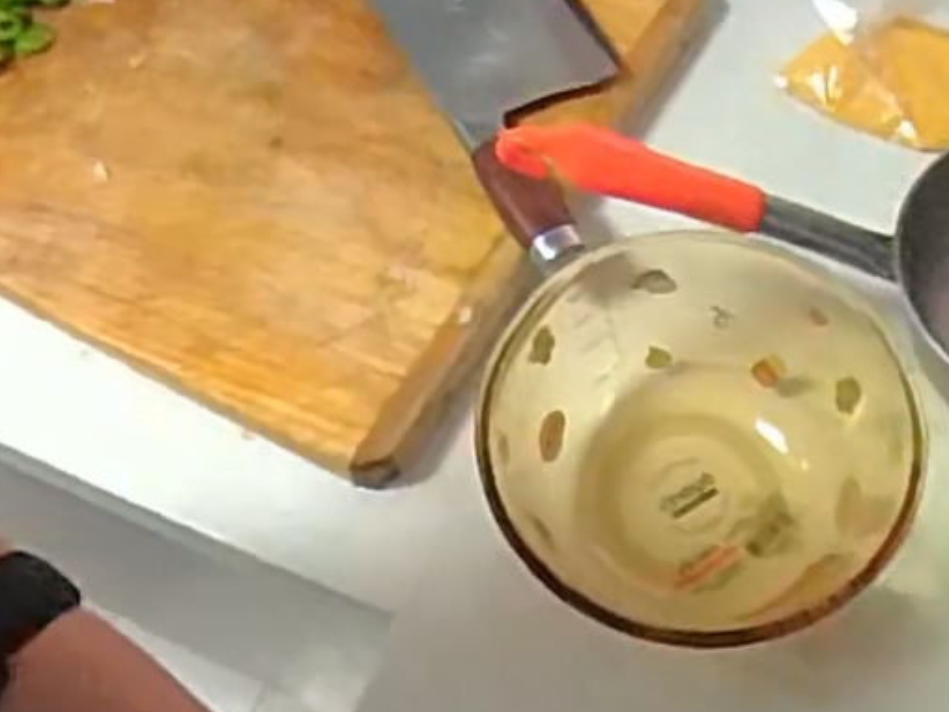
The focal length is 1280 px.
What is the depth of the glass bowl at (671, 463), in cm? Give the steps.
Endpoints: (473, 438), (926, 438)
True size ≈ 20.2 cm
Size in the image = 926 - 473 = 453 px
Depth = focal length × true size / size in the image = 1280 × 20.2 / 453 = 57.1 cm
